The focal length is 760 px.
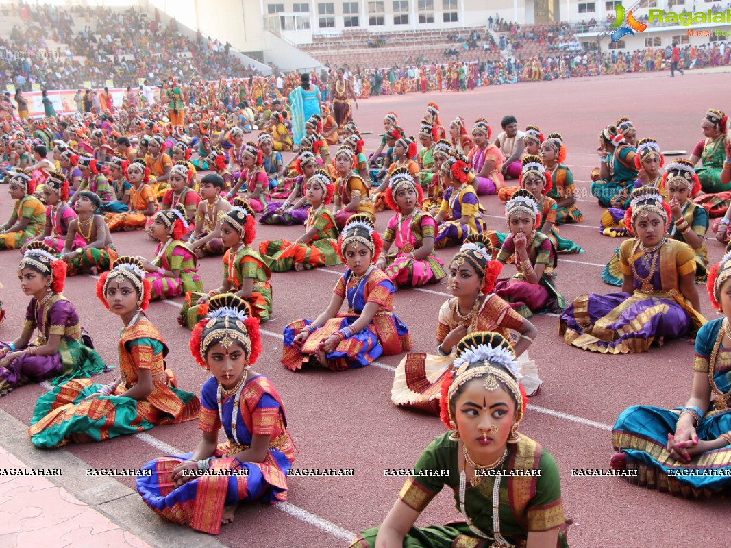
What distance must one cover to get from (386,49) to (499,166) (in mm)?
48075

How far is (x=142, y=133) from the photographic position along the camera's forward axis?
23.2 m

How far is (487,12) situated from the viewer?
6617 centimetres

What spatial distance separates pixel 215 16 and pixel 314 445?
6151cm

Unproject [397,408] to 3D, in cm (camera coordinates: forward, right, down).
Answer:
(590, 25, 105)

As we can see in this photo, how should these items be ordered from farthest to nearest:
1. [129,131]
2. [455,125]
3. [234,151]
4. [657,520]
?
[129,131] → [234,151] → [455,125] → [657,520]

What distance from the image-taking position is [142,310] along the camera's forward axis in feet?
19.4

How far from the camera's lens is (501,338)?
354 cm

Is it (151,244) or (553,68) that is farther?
(553,68)

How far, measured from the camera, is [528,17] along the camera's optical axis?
6775 cm

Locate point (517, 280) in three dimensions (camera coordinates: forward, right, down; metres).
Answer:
(7.74, 1.56, 0.07)

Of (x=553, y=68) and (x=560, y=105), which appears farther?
(x=553, y=68)

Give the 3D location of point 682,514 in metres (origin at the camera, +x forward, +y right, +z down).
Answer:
(4.18, 1.75, 1.33)

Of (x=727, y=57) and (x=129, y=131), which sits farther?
(x=727, y=57)

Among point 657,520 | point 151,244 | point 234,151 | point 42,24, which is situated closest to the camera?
point 657,520

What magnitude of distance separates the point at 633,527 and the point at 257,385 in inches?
87.8

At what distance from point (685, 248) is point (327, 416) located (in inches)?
130

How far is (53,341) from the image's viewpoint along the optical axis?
6.53m

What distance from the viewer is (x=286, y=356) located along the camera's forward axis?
6935mm

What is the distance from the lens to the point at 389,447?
17.3ft

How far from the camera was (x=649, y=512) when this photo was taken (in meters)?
4.23

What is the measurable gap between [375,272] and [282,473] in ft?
8.31

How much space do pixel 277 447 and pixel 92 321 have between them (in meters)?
4.88
